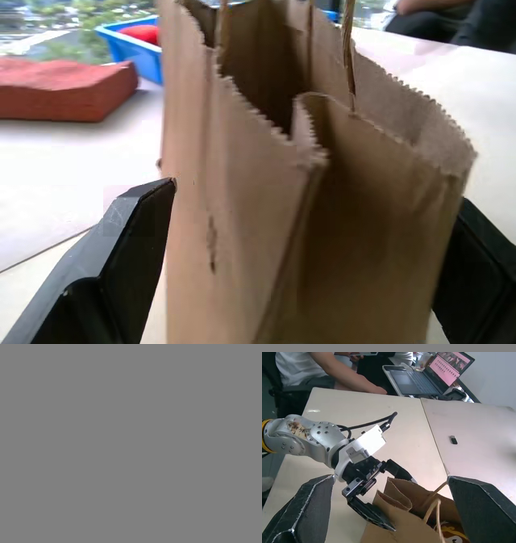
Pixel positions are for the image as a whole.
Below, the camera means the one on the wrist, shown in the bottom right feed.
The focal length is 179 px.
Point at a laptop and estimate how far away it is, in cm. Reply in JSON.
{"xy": [434, 374], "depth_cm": 103.1}
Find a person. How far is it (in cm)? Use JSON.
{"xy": [326, 369], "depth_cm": 81.0}
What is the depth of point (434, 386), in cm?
102.3
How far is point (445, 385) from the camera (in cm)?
96.2
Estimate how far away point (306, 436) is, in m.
0.267
